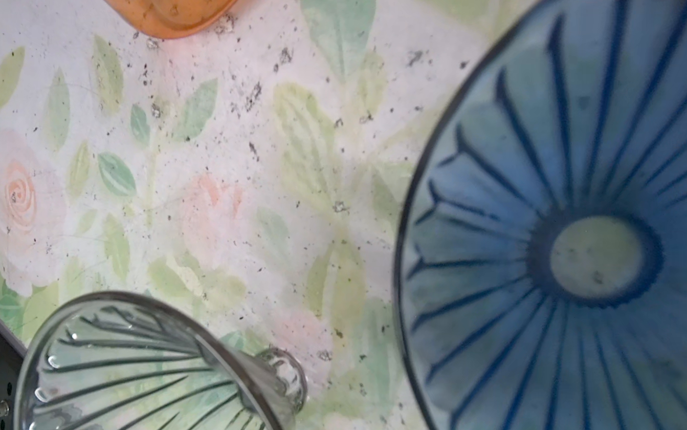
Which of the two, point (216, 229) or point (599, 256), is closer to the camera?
point (599, 256)

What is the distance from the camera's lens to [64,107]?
21.0 centimetres

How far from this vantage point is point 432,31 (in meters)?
0.143

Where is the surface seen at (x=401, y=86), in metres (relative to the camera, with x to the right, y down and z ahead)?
(0.020, -0.044, 0.146)

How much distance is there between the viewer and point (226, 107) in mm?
171

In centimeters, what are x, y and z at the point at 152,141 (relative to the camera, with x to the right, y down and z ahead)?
(-10.6, -3.7, 18.6)

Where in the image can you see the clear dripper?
[124, 393]

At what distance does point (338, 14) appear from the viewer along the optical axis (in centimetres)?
15.4

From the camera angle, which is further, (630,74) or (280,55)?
(280,55)

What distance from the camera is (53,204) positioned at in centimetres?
21.4

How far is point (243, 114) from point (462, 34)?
9.4 cm

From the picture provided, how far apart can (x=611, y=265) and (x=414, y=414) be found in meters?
0.082

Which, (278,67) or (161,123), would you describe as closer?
(278,67)

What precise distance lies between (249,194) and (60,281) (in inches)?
6.39

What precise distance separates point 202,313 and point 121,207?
0.080 meters

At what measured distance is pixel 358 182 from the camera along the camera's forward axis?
0.150 metres

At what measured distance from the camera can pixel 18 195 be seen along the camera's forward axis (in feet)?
0.743

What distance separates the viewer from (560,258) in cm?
12.3
